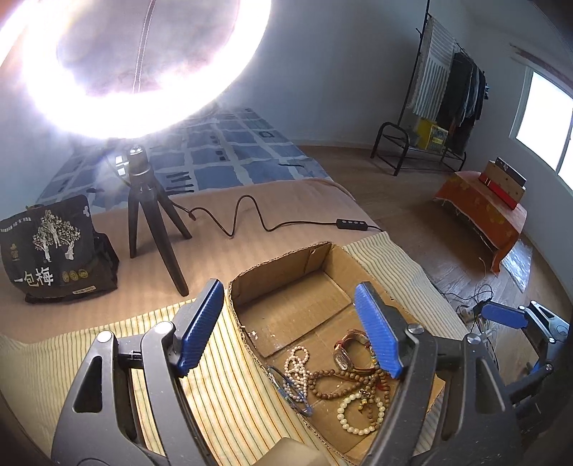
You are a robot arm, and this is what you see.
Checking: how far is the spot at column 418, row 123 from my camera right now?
Maybe 65.0 inches.
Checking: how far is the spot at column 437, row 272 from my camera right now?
Maybe 34.0 inches.
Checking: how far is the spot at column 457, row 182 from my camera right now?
Maybe 47.0 inches.
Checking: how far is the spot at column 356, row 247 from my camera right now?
Maybe 15.9 inches.
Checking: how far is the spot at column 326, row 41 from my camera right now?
Maybe 47.4 inches.
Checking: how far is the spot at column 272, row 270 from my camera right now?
Maybe 10.9 inches.
